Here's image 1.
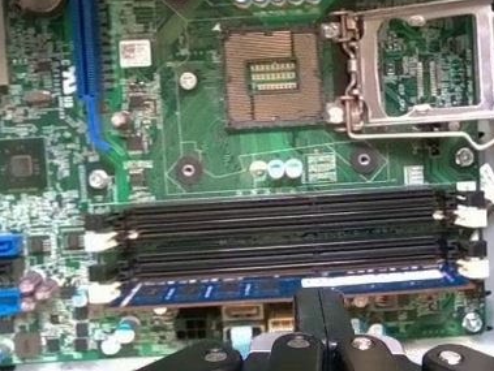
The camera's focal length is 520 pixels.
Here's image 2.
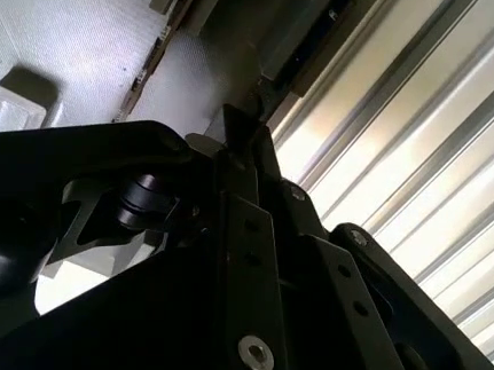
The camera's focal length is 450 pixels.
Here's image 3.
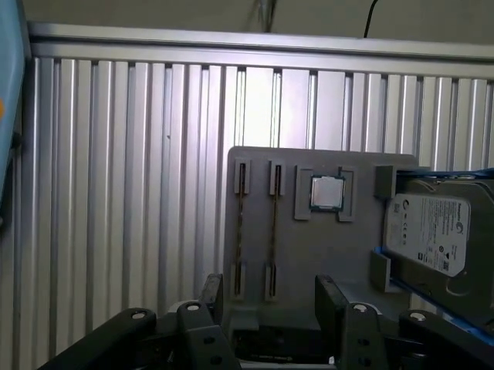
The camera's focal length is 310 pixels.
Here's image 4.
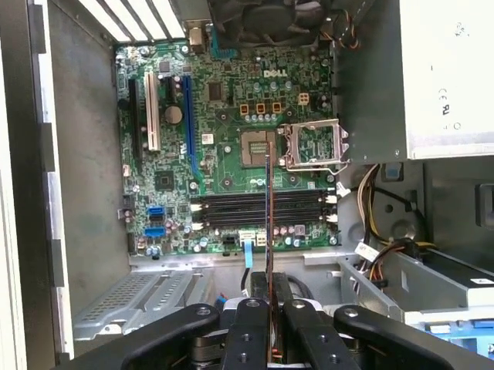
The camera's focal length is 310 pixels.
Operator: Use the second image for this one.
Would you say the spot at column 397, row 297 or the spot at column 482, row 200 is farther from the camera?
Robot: spot at column 482, row 200
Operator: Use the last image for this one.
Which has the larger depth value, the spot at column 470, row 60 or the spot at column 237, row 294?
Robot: spot at column 237, row 294
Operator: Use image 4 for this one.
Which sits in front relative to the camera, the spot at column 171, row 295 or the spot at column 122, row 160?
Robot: spot at column 171, row 295
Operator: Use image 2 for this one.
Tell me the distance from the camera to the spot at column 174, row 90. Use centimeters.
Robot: 15.2
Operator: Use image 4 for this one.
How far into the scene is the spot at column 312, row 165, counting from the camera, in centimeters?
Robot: 34.4
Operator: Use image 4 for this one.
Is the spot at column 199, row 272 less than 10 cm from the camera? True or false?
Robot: False.
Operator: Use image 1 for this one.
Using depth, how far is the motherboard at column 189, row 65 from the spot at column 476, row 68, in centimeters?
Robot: 11.8
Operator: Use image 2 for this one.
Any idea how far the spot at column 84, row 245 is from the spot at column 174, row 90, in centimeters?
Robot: 6.7
